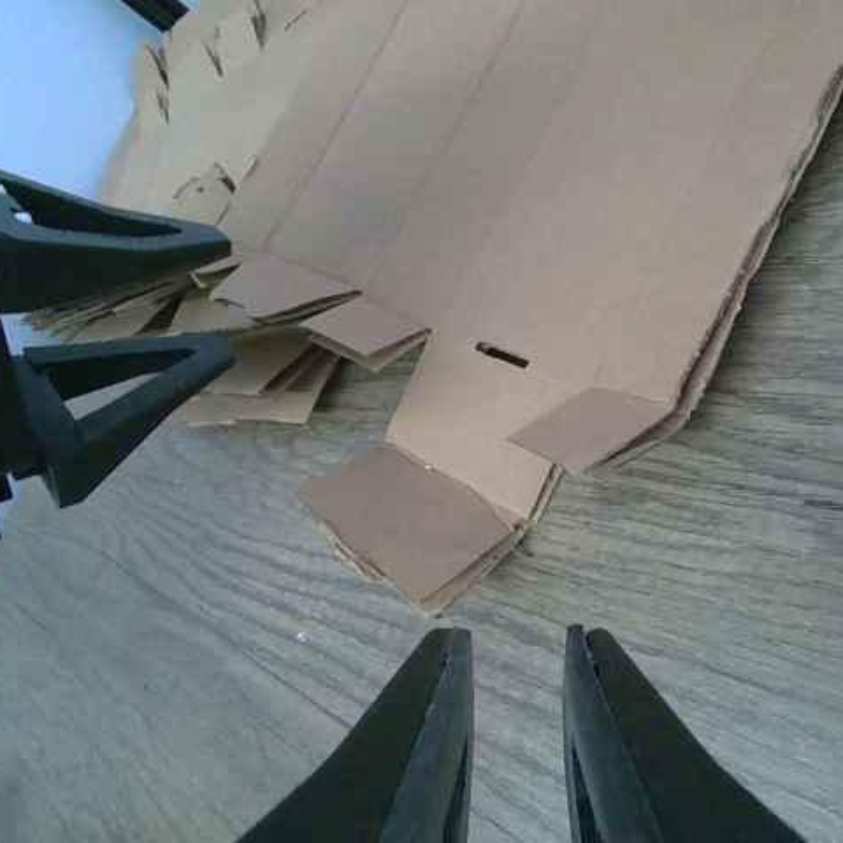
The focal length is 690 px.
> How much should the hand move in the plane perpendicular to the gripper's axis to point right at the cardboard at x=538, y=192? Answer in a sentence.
Before approaching the cardboard at x=538, y=192, the arm must first move 0.9 centimetres to the right and 3.5 centimetres up.
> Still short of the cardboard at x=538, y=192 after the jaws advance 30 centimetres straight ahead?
no
